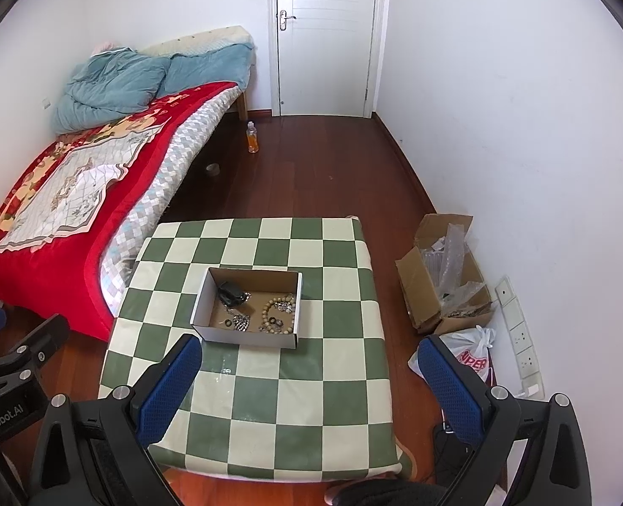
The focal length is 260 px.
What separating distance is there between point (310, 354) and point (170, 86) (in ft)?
6.995

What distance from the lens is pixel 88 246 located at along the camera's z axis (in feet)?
1.661

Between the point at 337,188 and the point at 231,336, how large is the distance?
1.224m

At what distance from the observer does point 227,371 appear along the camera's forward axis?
0.408 meters

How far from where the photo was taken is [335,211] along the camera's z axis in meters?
1.346

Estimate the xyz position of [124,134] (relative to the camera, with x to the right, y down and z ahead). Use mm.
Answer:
(-1032, -667, 1055)

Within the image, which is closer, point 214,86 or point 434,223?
point 434,223

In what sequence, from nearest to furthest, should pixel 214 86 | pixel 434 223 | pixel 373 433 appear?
pixel 373 433
pixel 434 223
pixel 214 86

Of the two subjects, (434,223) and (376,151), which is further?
(376,151)

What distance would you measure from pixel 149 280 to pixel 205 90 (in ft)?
4.869

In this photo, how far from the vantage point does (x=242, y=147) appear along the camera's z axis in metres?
1.802

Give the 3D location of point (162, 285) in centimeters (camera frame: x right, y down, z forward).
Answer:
(-33.5, 7.1, 51.5)

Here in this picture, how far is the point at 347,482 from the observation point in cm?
30.5

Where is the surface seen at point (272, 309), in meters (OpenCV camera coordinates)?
(-0.075, 0.109, 0.492)

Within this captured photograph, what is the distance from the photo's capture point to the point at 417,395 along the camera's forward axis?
0.761m

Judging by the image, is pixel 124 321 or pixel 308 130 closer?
pixel 124 321

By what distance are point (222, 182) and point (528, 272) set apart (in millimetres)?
1593

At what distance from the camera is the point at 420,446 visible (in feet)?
2.085

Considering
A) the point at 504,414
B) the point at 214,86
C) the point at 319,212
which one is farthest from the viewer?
the point at 214,86

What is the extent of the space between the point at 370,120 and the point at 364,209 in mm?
1362

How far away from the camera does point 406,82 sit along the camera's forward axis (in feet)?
4.619

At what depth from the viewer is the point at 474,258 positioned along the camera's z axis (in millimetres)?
907

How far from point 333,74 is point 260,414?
2.417m
